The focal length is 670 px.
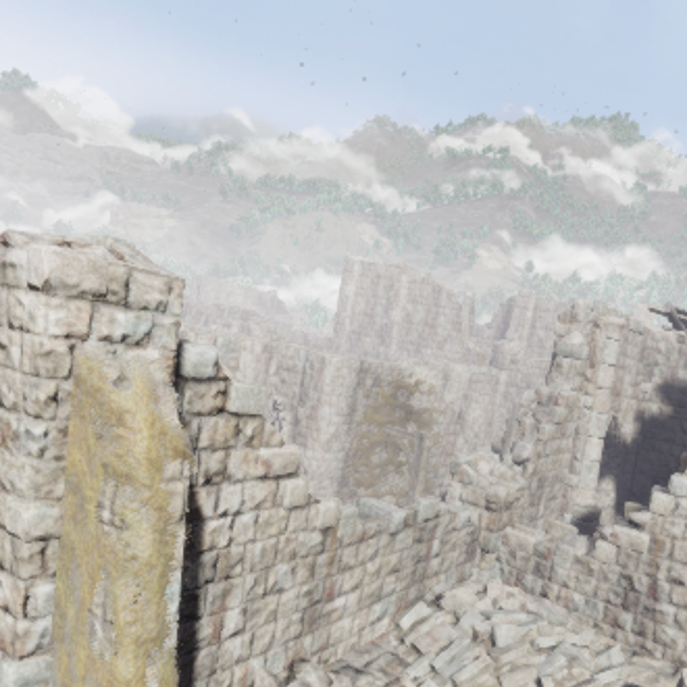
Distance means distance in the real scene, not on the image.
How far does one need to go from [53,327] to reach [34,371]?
42 cm

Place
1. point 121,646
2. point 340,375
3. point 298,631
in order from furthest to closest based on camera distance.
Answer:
point 340,375 → point 298,631 → point 121,646

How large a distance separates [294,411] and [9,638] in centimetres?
1839

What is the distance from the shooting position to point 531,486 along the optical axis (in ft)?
50.8

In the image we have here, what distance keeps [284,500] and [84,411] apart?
3433 millimetres

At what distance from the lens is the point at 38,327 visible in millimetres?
6210

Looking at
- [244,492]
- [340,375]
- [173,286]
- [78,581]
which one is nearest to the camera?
[78,581]

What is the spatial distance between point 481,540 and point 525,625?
3.04 metres

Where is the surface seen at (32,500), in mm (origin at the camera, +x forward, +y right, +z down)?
(6221, -2650, 1405)

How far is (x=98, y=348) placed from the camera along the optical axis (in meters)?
6.51

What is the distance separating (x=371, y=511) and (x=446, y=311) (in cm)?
3457

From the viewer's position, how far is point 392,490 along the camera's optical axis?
26.5 metres

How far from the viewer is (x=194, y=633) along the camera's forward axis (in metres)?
8.10

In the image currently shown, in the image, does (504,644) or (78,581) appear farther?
(504,644)

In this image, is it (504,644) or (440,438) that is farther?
(440,438)

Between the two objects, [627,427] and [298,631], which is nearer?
[298,631]

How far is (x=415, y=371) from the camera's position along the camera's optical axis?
2643 centimetres

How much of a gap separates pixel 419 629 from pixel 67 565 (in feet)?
21.9

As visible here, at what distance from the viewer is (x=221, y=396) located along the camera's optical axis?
7948mm

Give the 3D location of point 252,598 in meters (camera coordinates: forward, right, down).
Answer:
(8.80, -1.13, 3.37)

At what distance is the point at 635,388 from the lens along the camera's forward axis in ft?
68.6

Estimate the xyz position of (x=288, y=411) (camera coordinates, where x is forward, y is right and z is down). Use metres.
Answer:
(24.91, -1.86, 2.58)

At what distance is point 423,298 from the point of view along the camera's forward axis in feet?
152
